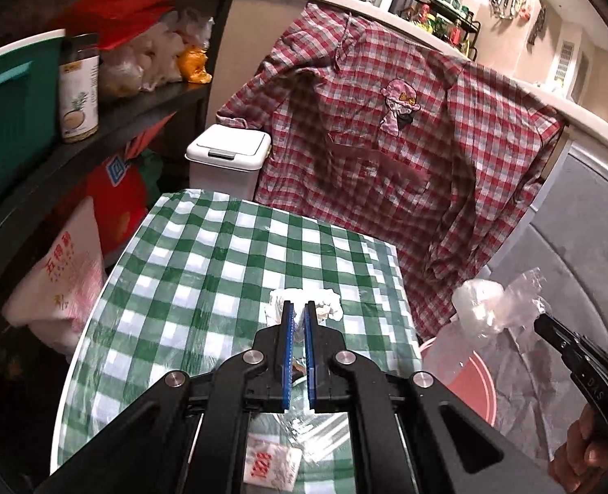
**Looking from the camera, how much further away is point (459, 202) than point (99, 233)? Reply in plain English.**
Behind point (99, 233), at a greater camera distance, sits point (459, 202), by 13.6 cm.

**What is the distance between point (365, 208) and point (364, 305), measured point to point? Reply in plain English.**
The actual distance between point (365, 208) and point (364, 305) is close to 44.6 cm.

**How far is point (364, 305) from where the picture was taken? Reply in plain English.**
From the lens, point (364, 305) is about 37.7 cm away.

